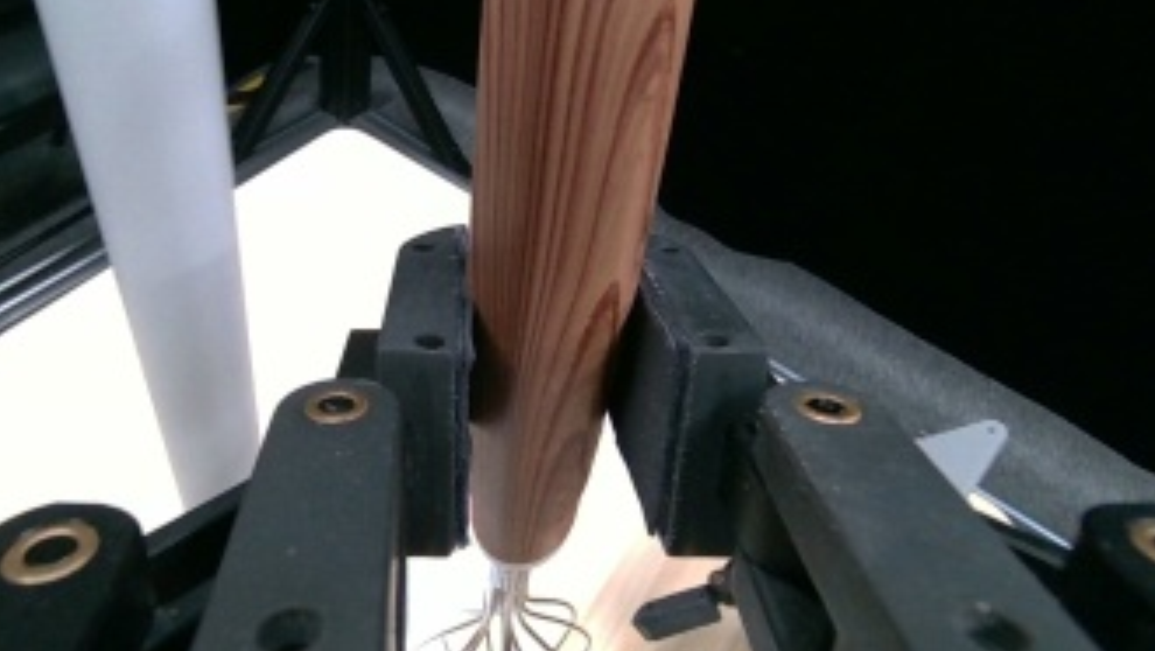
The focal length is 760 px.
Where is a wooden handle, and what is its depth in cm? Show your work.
Position in the image: (582, 190)
Edge pixels: (473, 208), (647, 221)
Size in pixels = sqrt((647 - 473)^2 + (221 - 208)^2) = 174 px
Physical size ≈ 2.0 cm
Distance from the camera = focal length * physical size / size in pixels = 760 * 2.0 / 174 = 8.7 cm
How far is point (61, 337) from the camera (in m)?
0.48
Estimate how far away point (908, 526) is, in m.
0.06
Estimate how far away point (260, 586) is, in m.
0.05
